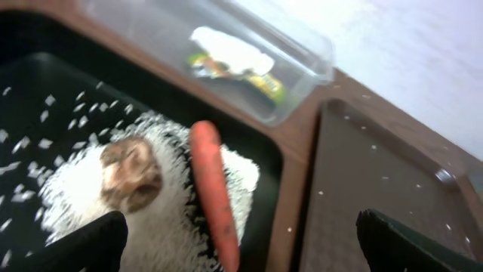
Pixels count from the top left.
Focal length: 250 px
In this image, the brown tray at (374, 174) sits on the gripper's right.
Along the gripper's pointing direction, the brown tray at (374, 174) lies ahead of the fingertips by 22.7cm.
